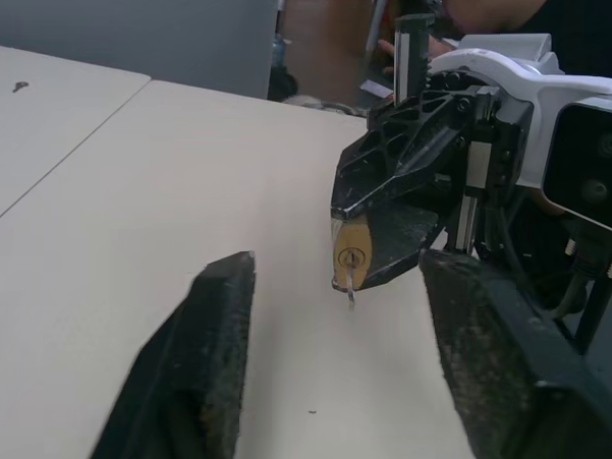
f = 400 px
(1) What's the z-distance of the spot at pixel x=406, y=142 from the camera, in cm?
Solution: 13.0 cm
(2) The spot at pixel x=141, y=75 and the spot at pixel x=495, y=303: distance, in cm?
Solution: 56.0 cm
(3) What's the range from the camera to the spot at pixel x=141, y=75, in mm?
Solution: 522 mm
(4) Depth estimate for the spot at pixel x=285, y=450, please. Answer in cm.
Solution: 19.5 cm
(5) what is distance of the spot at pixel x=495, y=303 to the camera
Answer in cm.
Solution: 6.8 cm
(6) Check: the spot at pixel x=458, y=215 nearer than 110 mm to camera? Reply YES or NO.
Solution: NO
